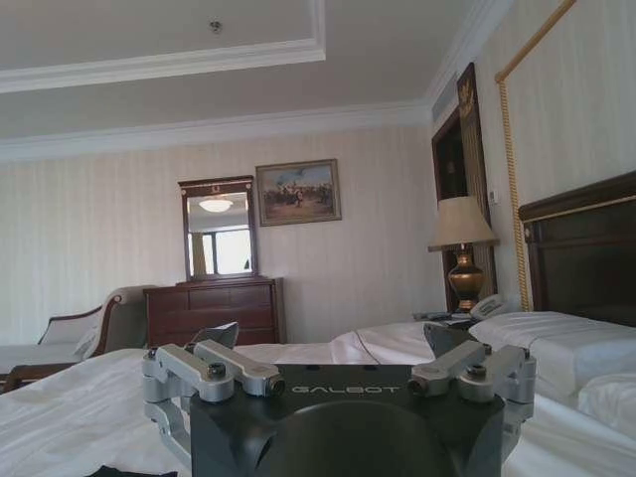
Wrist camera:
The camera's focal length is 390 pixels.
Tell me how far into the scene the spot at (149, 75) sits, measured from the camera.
289 centimetres.
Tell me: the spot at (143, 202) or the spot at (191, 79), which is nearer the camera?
The spot at (191, 79).
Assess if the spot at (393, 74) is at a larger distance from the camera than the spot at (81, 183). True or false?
False.
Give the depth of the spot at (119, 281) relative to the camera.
380 centimetres.
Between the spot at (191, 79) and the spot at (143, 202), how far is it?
142 centimetres.
